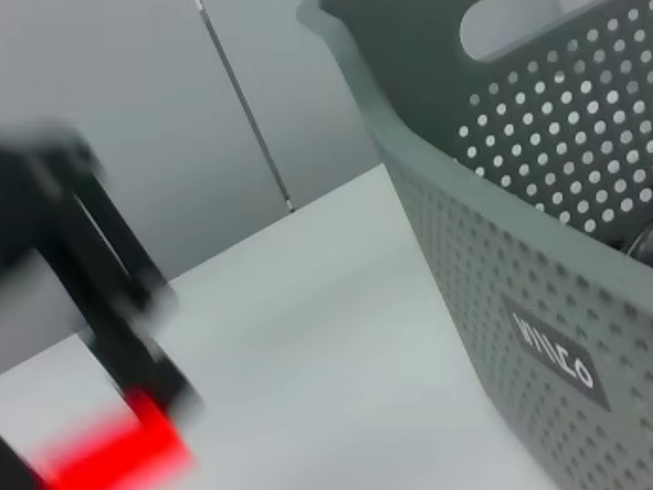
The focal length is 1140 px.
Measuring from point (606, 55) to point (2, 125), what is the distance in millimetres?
432

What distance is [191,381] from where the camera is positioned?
0.61 meters

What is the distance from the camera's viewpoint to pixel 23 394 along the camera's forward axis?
67.2 centimetres

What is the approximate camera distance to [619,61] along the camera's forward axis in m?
0.51

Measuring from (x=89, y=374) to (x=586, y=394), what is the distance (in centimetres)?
39.2

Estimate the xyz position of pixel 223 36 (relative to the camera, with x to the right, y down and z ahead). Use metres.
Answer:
(-0.071, -0.145, 0.787)

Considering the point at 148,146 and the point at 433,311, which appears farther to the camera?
the point at 148,146

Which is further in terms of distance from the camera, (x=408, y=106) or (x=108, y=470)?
(x=408, y=106)

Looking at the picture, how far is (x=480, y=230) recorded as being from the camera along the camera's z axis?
349 millimetres

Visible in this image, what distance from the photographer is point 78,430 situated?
61.0 cm

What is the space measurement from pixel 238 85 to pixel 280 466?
0.36m

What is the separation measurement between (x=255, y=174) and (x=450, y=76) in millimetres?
364

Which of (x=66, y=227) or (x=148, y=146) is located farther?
(x=148, y=146)

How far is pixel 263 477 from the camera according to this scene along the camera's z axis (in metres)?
0.51

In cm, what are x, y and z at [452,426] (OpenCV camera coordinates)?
(5.3, 7.7, 49.1)

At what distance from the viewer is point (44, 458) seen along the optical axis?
0.60m

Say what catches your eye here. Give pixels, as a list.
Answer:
- red block (104, 468)

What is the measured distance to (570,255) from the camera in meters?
0.28
